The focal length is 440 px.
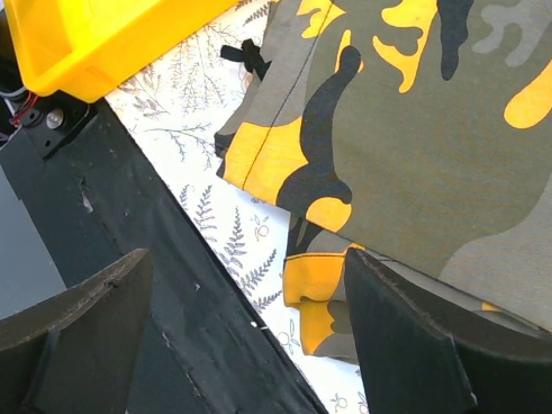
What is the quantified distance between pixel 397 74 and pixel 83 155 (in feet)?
0.898

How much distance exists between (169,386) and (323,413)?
111 millimetres

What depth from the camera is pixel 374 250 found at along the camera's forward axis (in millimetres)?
249

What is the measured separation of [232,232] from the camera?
1.046ft

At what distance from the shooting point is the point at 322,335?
0.248 meters

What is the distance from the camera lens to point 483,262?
0.228m

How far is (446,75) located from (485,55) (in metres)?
0.022

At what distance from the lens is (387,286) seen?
0.355 ft

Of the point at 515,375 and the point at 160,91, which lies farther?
the point at 160,91

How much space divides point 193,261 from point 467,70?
218mm

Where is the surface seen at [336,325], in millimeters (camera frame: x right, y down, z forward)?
(33, 66, 247)

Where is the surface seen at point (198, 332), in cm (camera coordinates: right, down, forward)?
(-5.5, 8.9, 31.2)

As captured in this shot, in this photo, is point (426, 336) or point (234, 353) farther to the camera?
point (234, 353)

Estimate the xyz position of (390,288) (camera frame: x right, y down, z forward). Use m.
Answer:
(0.027, 0.019, 0.107)

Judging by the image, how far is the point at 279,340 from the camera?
0.291m

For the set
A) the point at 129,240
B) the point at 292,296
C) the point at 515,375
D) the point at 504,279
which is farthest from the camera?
the point at 129,240

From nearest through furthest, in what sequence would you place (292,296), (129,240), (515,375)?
(515,375) → (292,296) → (129,240)

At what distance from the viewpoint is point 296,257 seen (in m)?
0.264

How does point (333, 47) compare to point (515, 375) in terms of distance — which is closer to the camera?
point (515, 375)

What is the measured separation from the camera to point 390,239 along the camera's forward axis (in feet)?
0.812

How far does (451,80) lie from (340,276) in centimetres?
12.6

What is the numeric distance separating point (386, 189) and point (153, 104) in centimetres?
21.5

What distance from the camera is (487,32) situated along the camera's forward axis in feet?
0.818
